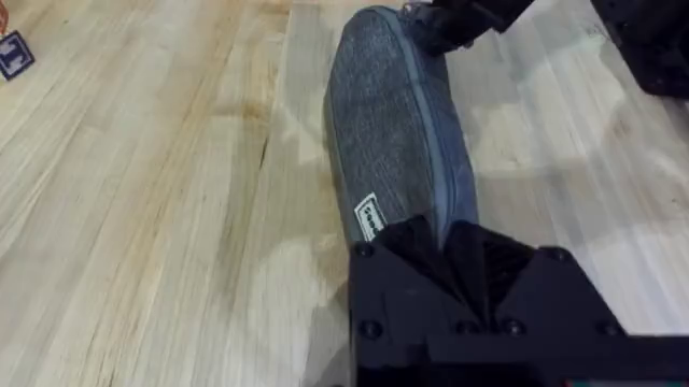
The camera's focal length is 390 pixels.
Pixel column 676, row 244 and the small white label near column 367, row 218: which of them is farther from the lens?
Pixel column 676, row 244.

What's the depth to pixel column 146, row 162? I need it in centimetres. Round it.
About 28 cm.

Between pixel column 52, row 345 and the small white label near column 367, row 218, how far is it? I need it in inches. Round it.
About 7 in.

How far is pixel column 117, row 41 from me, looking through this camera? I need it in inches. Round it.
About 14 in.

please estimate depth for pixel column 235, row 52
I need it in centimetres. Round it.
About 36 cm.

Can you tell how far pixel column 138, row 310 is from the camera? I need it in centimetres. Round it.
About 23 cm.

